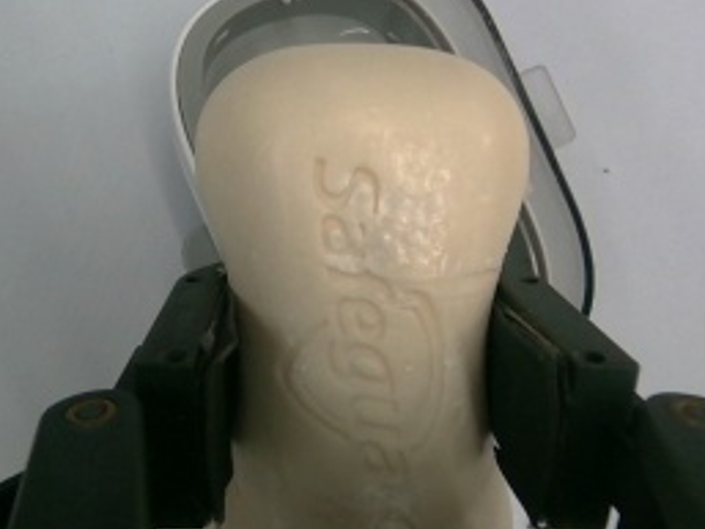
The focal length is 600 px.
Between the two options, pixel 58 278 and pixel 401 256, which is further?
pixel 58 278

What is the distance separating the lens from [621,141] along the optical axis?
225 mm

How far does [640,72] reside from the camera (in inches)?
8.98

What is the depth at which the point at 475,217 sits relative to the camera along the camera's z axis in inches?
3.32

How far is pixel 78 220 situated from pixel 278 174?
136 mm

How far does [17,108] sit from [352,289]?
6.40 inches

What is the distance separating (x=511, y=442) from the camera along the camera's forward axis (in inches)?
3.33

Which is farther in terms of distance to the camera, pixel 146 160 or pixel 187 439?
pixel 146 160

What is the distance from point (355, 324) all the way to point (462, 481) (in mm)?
28

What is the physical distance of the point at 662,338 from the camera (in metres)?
0.222

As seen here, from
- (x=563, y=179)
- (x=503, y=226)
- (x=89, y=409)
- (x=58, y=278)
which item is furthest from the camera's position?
(x=563, y=179)

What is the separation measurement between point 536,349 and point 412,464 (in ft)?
0.075

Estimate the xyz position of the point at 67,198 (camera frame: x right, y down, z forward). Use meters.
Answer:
(-0.093, -0.022, 0.188)

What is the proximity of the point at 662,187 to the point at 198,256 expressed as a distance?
0.552 feet

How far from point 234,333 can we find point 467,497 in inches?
1.60

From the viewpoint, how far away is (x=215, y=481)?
0.247ft

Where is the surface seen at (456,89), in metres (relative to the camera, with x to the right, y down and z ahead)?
(0.014, -0.024, 0.084)

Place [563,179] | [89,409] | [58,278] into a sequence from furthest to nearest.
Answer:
[563,179] → [58,278] → [89,409]

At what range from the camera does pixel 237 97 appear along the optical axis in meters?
0.082

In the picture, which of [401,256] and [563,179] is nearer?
[401,256]

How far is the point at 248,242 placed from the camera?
81 mm

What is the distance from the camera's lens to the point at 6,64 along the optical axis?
188 mm

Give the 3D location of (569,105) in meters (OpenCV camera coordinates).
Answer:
(0.077, -0.057, 0.222)
